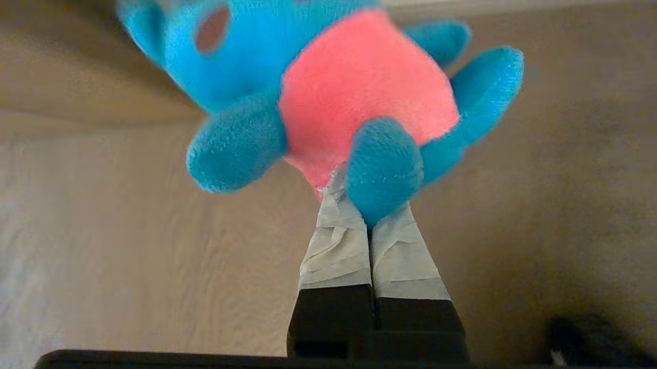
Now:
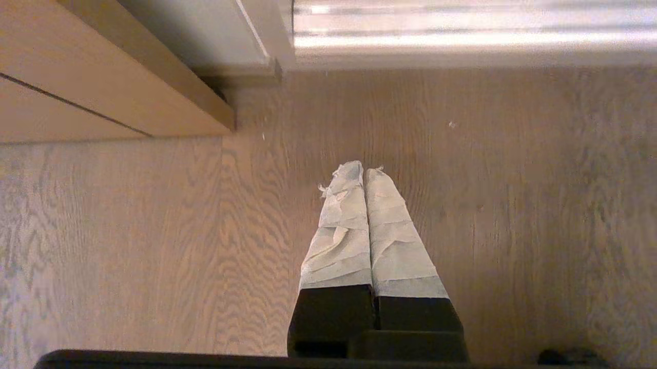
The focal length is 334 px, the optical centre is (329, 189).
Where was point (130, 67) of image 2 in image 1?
[60, 62]
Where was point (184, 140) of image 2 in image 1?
[158, 125]
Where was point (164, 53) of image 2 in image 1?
[104, 37]
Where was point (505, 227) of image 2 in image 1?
[514, 193]
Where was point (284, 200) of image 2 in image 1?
[275, 182]
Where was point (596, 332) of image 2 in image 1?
[608, 294]
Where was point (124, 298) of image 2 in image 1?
[122, 294]
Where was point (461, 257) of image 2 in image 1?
[467, 228]
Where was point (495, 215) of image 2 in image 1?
[503, 181]
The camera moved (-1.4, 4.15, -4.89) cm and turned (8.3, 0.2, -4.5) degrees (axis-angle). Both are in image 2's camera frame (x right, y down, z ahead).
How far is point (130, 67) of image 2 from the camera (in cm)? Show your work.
Match in image 1: (60, 62)
Lens distortion: small
Without the rotation = (60, 62) rotated by (-8.3, -0.2, 4.5) degrees = (79, 95)
Disparity in x = 79 − 130 = -51 px
Pixels from centre = 79 − 329 = -250 px
Depth = (focal length × move right − pixels from centre × move ahead) ÷ disparity = (334 × (-1.4) − (-250) × (-4.89)) ÷ (-51) = (-467.6 − 1222.5) ÷ (-51) = -1690.1 ÷ (-51) = 33.1 cm
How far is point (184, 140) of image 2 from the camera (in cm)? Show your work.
Match in image 1: (158, 125)
Lens distortion: small
Without the rotation = (158, 125) rotated by (-8.3, -0.2, 4.5) degrees = (163, 161)
Disparity in x = 163 − 184 = -21 px
Pixels from centre = 163 − 329 = -166 px
Depth = (focal length × move right − pixels from centre × move ahead) ÷ disparity = (334 × (-1.4) − (-166) × (-4.89)) ÷ (-21) = (-467.6 − 811.74) ÷ (-21) = -1279.34 ÷ (-21) = 60.9 cm
